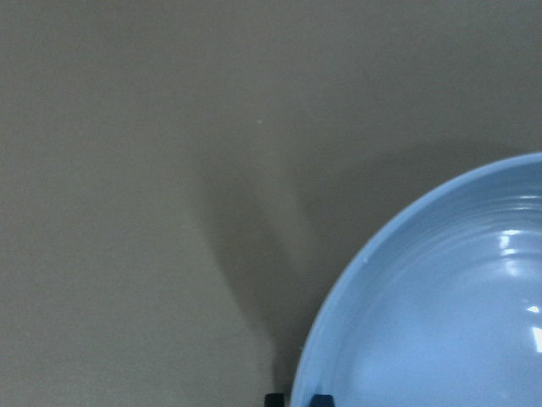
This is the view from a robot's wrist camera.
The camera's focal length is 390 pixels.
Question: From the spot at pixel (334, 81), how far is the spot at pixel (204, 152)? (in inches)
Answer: Around 2.3in, point to point.

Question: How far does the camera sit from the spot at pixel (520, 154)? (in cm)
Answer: Depth: 16.9cm.

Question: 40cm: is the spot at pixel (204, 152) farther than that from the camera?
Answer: nope

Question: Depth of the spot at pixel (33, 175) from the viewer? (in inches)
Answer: Somewhere near 5.8in.

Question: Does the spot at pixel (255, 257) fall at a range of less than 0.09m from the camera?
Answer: nope

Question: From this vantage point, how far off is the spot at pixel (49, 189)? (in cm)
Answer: About 14.9cm.

